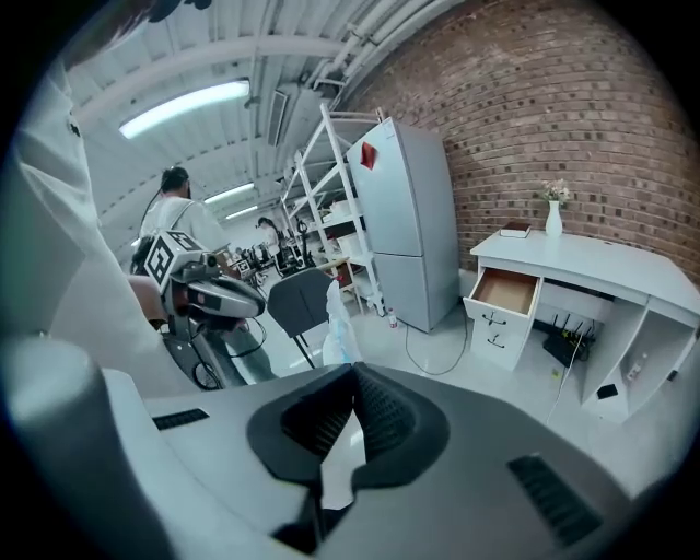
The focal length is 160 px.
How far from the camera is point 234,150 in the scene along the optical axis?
2648 millimetres

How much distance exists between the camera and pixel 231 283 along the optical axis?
9.77 inches

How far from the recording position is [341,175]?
4.476 feet

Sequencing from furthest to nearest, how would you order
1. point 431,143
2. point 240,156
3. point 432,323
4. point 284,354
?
point 240,156 → point 284,354 → point 432,323 → point 431,143

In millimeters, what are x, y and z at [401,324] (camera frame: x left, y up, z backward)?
(-534, -473, -1644)

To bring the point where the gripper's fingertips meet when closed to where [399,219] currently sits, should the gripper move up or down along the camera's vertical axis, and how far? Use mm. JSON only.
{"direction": "up", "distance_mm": 488}

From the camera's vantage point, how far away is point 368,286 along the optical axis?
2.09m

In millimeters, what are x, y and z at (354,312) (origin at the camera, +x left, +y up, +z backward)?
(-56, -434, -2113)

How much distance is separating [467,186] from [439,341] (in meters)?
1.37

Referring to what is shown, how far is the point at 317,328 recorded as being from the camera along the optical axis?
1992mm

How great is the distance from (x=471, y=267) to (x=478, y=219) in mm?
484

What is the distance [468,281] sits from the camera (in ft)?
4.82

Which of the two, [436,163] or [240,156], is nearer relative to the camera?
[436,163]

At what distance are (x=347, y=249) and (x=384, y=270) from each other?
603 millimetres

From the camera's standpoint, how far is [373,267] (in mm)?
1743

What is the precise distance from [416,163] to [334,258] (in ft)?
5.70

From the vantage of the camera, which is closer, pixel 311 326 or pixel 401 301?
pixel 311 326

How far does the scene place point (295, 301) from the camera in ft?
3.54

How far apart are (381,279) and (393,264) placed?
0.29 meters

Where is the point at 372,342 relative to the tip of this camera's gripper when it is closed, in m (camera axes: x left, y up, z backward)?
(-0.219, -0.569, -1.429)

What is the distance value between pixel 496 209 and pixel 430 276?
0.79m

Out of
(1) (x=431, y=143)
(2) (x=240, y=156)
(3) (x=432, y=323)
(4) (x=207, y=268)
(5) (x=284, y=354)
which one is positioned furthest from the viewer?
(2) (x=240, y=156)

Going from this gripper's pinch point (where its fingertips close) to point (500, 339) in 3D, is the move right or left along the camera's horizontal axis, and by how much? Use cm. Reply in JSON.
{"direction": "right", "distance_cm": 97.5}

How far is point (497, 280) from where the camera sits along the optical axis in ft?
2.67

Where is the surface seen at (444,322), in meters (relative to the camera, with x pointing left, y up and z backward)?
(-0.924, -0.425, -1.469)

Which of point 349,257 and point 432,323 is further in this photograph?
point 349,257

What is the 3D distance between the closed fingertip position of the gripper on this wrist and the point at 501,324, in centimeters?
96.2
